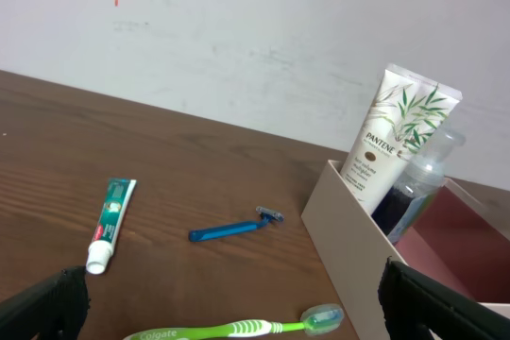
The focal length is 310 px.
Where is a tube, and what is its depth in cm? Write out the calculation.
Pixel: (416, 102)
Opposite edges: (345, 182), (427, 79)
Size in pixels = √((427 − 345)² + (182 − 79)²) = 132 px
Physical size ≈ 12.4 cm
Distance from the camera = focal length × physical size ÷ size in pixels = 310 × 12.4 ÷ 132 = 29.1 cm
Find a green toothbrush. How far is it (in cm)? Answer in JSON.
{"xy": [323, 316], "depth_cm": 27.0}
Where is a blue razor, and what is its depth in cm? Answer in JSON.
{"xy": [270, 215], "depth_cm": 39.2}
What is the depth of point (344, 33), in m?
0.528
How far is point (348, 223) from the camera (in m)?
0.308
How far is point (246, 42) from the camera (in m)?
0.539
